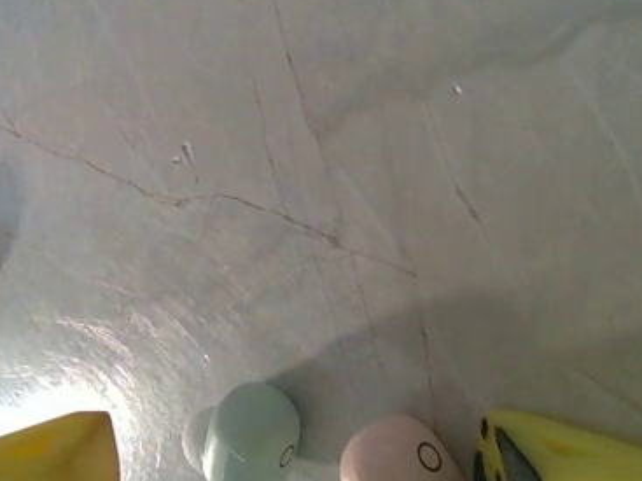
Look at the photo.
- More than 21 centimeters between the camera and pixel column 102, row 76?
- No
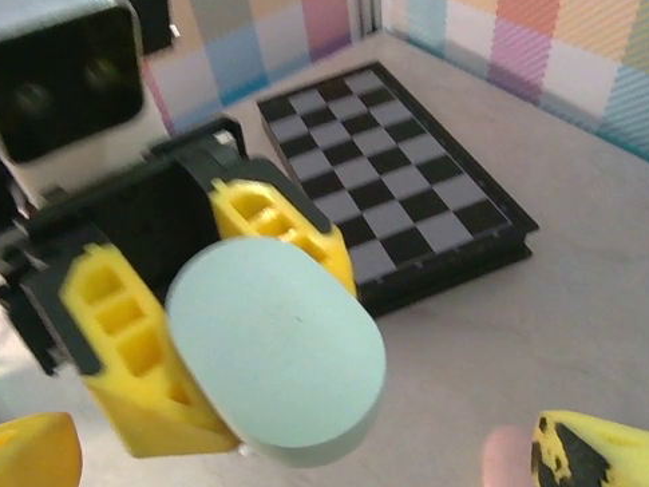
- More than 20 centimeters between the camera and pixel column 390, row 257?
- Yes
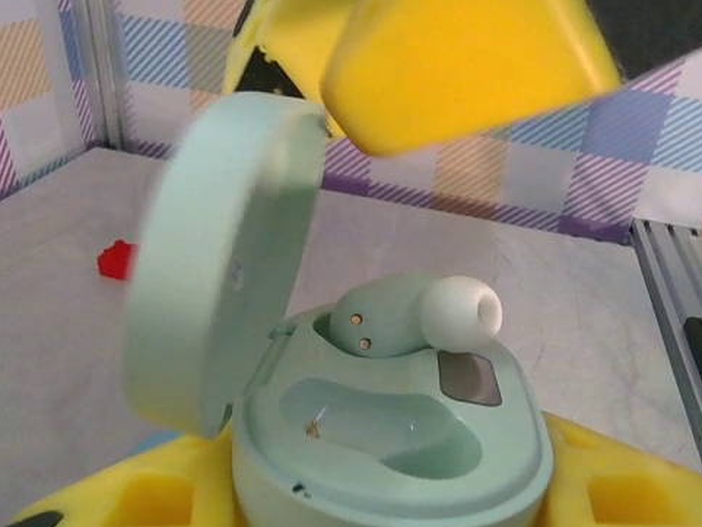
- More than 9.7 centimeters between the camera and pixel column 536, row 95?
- No
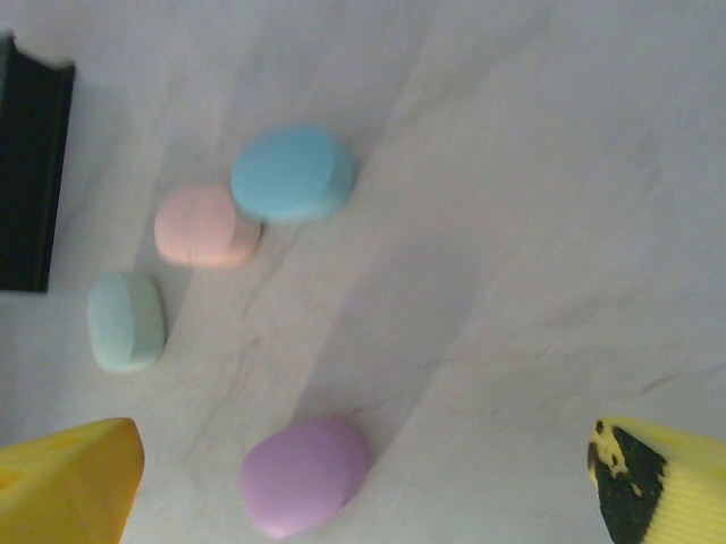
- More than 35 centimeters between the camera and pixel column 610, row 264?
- No
